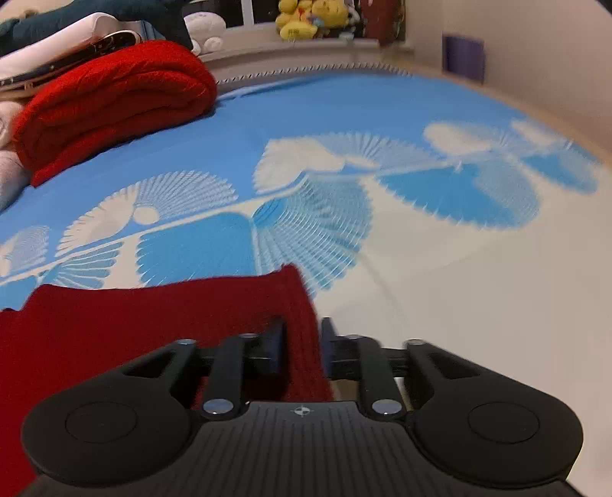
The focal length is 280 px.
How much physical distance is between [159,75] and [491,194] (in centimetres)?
60.8

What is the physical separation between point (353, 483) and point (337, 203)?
247mm

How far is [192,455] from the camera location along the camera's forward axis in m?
0.04

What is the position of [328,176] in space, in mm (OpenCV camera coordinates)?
(26, -90, 305)

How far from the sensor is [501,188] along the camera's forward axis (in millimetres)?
276

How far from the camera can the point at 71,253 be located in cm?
25.8

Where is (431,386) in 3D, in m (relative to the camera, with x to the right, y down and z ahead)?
(0.032, 0.033, 0.063)

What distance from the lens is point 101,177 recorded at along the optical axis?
40.4cm

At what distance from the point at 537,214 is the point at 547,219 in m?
0.01

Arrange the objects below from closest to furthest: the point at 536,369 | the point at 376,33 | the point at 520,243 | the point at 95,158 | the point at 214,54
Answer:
the point at 536,369
the point at 520,243
the point at 95,158
the point at 214,54
the point at 376,33

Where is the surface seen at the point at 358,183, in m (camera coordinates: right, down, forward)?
(0.057, -0.079, 0.290)

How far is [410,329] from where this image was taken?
16.6cm

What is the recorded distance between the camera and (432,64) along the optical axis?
3.032 feet

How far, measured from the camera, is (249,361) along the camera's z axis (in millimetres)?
89

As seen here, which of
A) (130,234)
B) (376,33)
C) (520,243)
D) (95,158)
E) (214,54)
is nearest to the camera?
(520,243)

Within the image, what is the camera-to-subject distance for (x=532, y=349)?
0.14 meters

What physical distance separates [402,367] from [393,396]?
0.085 feet

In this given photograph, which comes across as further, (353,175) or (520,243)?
(353,175)

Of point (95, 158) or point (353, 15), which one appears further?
point (353, 15)

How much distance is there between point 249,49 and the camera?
0.79m

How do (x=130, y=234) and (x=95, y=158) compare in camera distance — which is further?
(x=95, y=158)

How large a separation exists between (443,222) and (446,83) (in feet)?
2.56

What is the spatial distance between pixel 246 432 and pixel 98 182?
1.685ft
